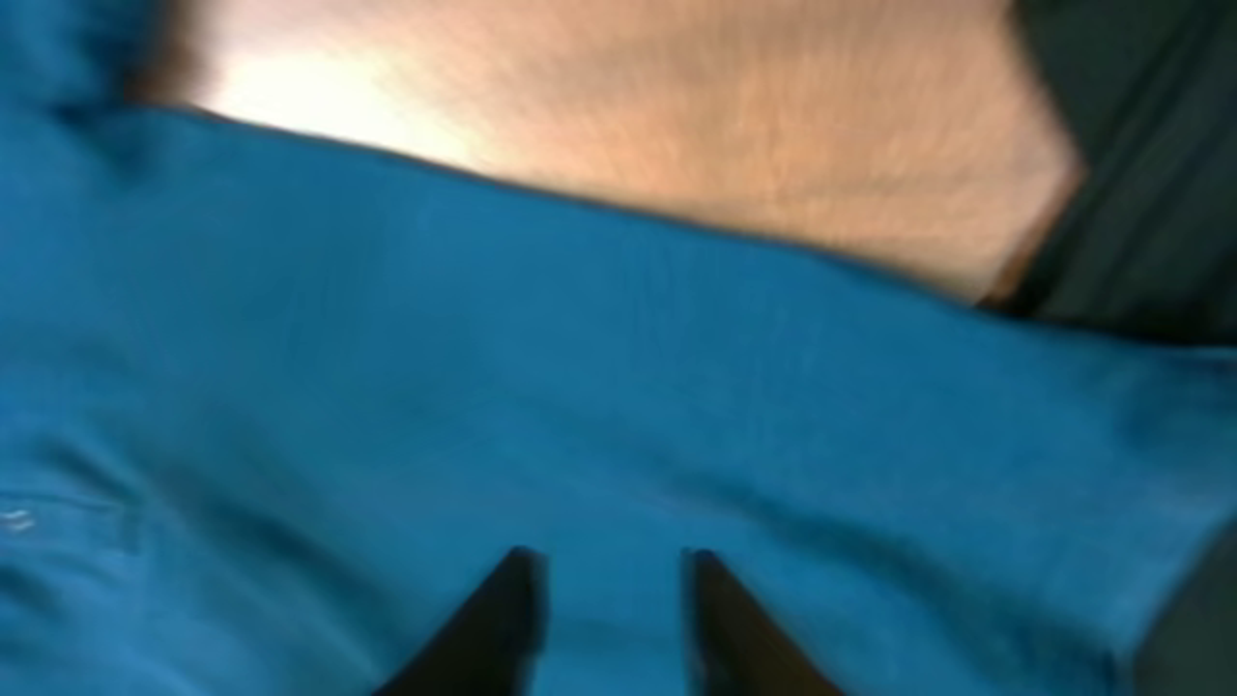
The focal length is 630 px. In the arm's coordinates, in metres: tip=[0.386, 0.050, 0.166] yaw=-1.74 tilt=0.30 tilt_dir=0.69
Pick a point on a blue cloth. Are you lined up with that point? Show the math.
Blue cloth: pixel (375, 366)
Going straight down, the gripper lands at: (711, 335)
Offset right in the image ≈ -0.162 m
Offset up in the image ≈ -0.026 m
Image right, in the arm's axes = (cos(yaw), sin(yaw)) = (cos(-1.74), sin(-1.74)) = (-0.168, -0.986)
Image up, in the arm's axes = (-sin(yaw), cos(yaw)) = (0.986, -0.168)
Move = offset right * image right + offset up * image up = -0.162 * (-0.168, -0.986) + (-0.026) * (0.986, -0.168) = (0.002, 0.164) m
Goal = tip + move = (0.386, 0.050) + (0.002, 0.164) = (0.388, 0.214) m
Distance to move = sqrt(0.002^2 + 0.164^2) = 0.164 m
Lined up (within 0.02 m)? 0.164 >= 0.02, so no
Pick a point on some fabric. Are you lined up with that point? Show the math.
Fabric: pixel (1131, 273)
Going straight down, the gripper lands at: (711, 335)
Offset right in the image ≈ 0.148 m
Offset up in the image ≈ 0.031 m
Image right, in the arm's axes = (cos(yaw), sin(yaw)) = (cos(-1.74), sin(-1.74)) = (-0.168, -0.986)
Image up, in the arm's axes = (-sin(yaw), cos(yaw)) = (0.986, -0.168)
Move = offset right * image right + offset up * image up = 0.148 * (-0.168, -0.986) + 0.031 * (0.986, -0.168) = (0.006, -0.151) m
Goal = tip + move = (0.386, 0.050) + (0.006, -0.151) = (0.392, -0.101) m
Distance to move = sqrt(0.006^2 + (-0.151)^2) = 0.151 m
Lined up (within 0.02 m)? 0.151 >= 0.02, so no
